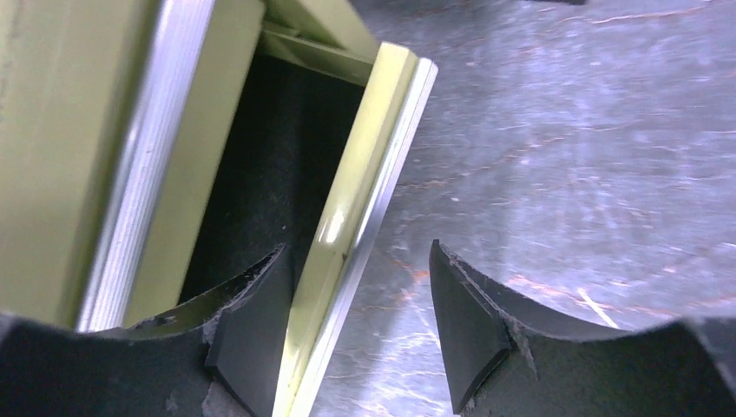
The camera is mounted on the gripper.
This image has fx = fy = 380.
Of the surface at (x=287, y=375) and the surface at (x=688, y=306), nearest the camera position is the surface at (x=287, y=375).
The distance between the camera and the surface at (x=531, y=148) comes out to 18.7 cm.
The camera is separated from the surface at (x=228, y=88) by 13.2 cm.
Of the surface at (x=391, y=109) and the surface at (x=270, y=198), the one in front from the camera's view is the surface at (x=391, y=109).
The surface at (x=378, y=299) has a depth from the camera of 21.5 cm.
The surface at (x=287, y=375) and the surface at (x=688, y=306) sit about 18.2 cm from each other.
